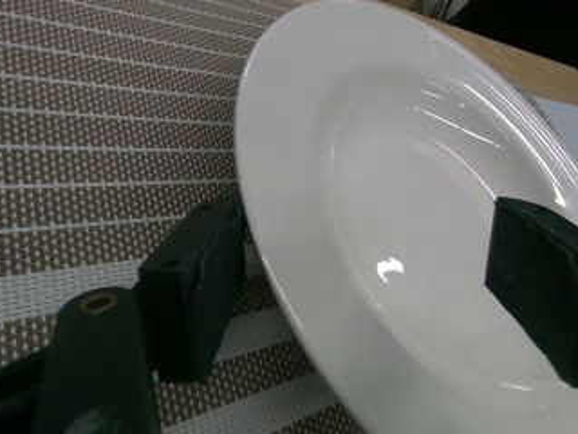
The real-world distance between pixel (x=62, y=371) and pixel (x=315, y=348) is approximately 0.051m.
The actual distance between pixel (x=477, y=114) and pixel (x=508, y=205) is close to 0.133m.
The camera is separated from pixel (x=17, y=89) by 0.126m.
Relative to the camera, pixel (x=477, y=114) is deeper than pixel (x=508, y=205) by 0.112m.
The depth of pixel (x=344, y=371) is 0.092m.
